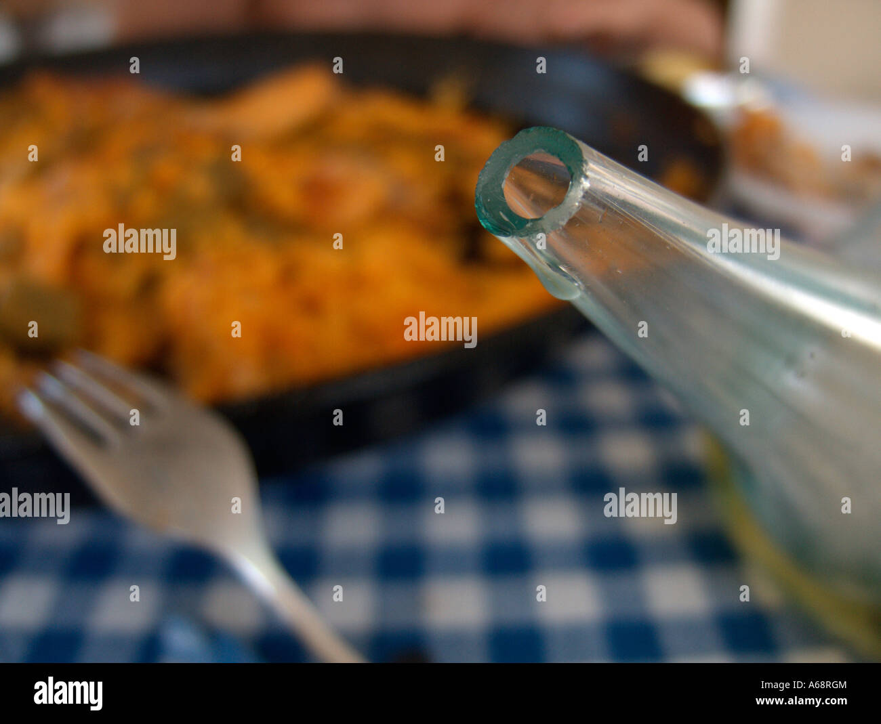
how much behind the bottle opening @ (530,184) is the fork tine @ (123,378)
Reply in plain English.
131 millimeters.

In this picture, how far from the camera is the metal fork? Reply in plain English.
Around 301 millimeters.

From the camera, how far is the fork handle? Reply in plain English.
Estimated at 282 millimeters.

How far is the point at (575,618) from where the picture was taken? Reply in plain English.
Roughly 296 millimeters from the viewpoint.

